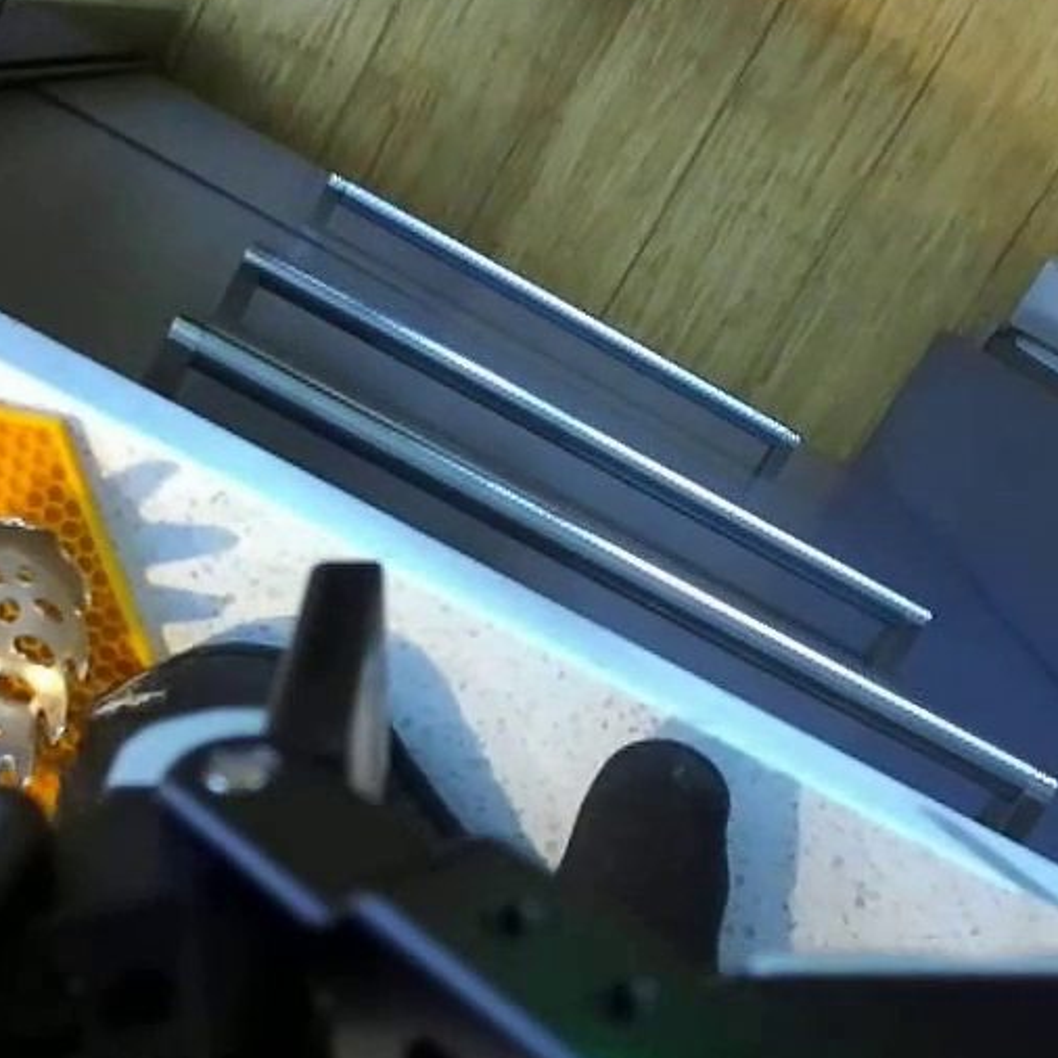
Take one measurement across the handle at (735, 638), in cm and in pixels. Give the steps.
Physical span ~ 32.4 cm
Edge pixels: (179, 321), (1040, 812)
Span in pixels = sqrt((1040 - 179)**2 + (812 - 321)**2) = 991 px
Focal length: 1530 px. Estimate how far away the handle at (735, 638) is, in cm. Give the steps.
Depth = focal length * physical span / span in pixels = 1530 * 32.4 / 991 = 50.0 cm
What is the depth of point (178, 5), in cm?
123.6
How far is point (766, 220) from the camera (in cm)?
128.9
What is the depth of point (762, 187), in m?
1.281
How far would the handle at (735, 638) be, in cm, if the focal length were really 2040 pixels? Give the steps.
Depth = focal length * physical span / span in pixels = 2040 * 32.4 / 991 = 66.7 cm
